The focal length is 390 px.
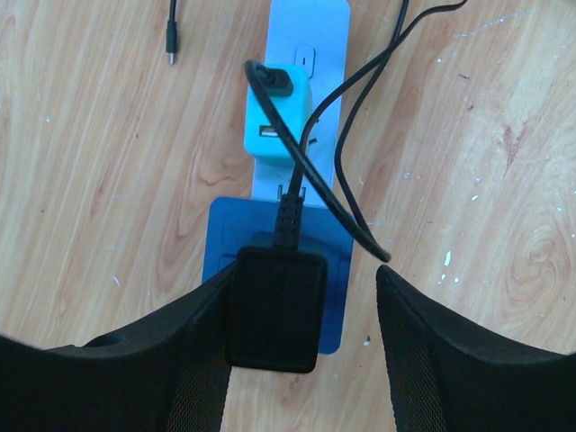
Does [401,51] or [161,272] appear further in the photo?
[161,272]

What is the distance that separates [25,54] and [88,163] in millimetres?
96

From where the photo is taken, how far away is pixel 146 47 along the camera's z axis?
0.881 feet

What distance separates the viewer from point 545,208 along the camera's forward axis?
20.8cm

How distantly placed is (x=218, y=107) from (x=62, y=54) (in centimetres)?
12.6

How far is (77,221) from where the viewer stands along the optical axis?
28.3 cm

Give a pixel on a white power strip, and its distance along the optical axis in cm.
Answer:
(319, 36), 21.0 cm

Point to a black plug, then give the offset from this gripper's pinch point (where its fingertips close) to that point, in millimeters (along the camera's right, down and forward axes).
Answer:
[274,306], offset (-12, 6, -38)

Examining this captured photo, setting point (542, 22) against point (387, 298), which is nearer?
point (387, 298)

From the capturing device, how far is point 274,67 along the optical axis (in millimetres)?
157

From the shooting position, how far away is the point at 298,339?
11.0cm

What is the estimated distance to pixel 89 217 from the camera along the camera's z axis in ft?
0.919

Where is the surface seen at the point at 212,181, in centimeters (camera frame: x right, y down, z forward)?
(-4.8, -2.3, 25.7)

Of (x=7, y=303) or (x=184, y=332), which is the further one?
(x=7, y=303)

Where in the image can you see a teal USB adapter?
[290, 114]

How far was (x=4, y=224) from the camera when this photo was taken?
0.298 meters

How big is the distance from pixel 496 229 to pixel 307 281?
15.5cm

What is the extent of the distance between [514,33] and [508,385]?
0.230 m

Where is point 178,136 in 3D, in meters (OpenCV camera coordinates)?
(-0.072, -0.053, 0.263)

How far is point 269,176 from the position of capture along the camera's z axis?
0.706 ft
